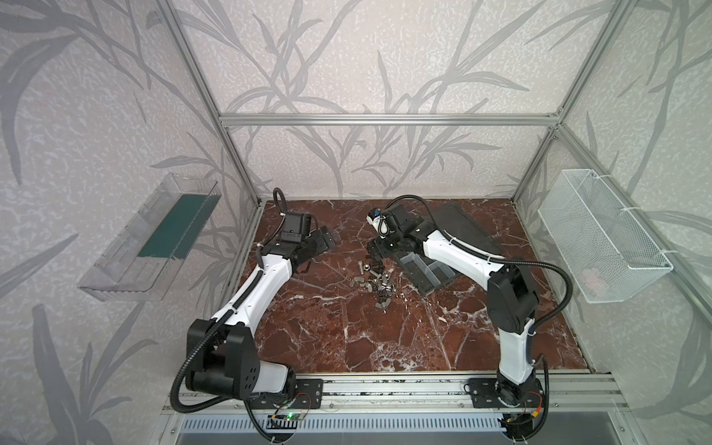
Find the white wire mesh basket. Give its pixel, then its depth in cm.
(619, 266), 61.5 cm
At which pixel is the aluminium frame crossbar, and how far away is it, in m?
(240, 118), 0.962 m
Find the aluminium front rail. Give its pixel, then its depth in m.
(337, 394), 0.766 m
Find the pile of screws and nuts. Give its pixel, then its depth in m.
(375, 279), 0.969 m
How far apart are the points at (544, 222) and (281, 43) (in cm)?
99.4
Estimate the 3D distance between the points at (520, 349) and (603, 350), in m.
0.461
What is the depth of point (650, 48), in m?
0.677
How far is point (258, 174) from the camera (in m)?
1.170
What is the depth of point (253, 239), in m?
1.110
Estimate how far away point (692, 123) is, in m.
0.591
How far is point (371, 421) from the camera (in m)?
0.715
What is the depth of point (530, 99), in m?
0.939
